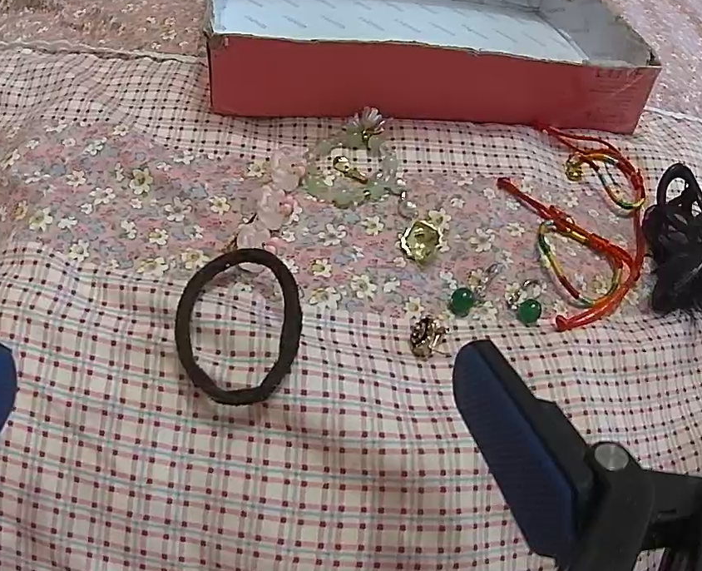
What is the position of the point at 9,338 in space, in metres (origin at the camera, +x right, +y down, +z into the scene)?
(-0.117, 0.023, 0.150)

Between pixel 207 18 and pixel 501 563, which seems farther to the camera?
pixel 207 18

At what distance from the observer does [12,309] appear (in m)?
0.155

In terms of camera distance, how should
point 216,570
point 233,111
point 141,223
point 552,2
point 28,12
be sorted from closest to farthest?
point 216,570 < point 141,223 < point 233,111 < point 28,12 < point 552,2

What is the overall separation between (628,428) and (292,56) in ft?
0.716

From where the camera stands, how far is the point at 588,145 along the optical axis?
27.7 cm

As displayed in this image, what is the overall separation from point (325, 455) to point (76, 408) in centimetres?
8.4

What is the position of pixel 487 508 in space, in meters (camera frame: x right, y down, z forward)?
(0.049, 0.075, 0.158)

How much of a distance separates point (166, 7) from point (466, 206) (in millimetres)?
242

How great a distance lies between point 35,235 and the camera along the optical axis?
0.578 ft

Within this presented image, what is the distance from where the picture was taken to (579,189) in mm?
260

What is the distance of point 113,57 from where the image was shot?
0.260m

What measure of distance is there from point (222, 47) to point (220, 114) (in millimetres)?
40

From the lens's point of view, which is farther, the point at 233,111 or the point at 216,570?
the point at 233,111

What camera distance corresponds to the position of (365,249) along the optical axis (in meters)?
0.217

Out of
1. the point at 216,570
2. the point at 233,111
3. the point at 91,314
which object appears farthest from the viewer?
the point at 233,111

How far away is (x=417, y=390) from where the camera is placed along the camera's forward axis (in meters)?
0.180

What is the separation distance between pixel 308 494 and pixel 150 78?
224 mm

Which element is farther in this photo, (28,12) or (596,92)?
(28,12)

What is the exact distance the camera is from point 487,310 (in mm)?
210

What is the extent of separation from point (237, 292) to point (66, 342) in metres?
0.066

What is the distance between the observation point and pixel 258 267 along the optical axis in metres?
0.198

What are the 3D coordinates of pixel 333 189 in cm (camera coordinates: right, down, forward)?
(-0.7, -4.3, 22.8)
